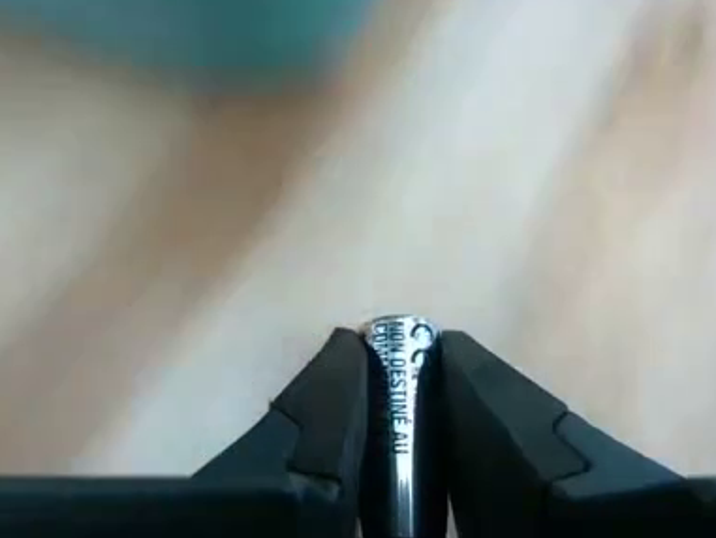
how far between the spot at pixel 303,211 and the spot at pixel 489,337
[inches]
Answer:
1.5in.
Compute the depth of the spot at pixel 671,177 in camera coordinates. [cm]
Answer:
11.7cm.
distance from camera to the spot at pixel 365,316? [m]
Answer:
0.100m.
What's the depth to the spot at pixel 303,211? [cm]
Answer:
10.5cm.
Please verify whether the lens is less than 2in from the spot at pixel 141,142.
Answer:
No.
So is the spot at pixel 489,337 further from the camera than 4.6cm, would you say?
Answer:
Yes.
